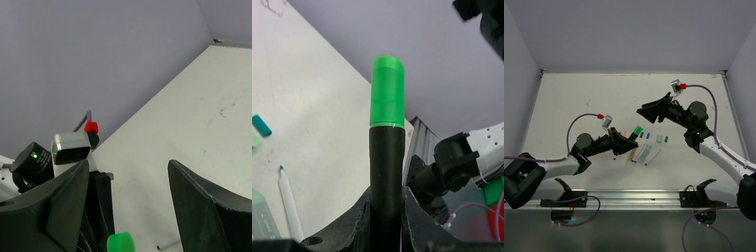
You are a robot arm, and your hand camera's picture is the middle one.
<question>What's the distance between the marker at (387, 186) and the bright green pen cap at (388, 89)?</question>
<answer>around 41 millimeters</answer>
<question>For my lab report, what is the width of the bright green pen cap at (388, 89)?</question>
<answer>around 15 millimeters</answer>
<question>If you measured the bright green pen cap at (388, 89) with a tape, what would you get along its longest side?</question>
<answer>around 32 millimeters</answer>
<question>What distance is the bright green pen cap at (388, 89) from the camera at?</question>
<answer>around 103 millimeters</answer>
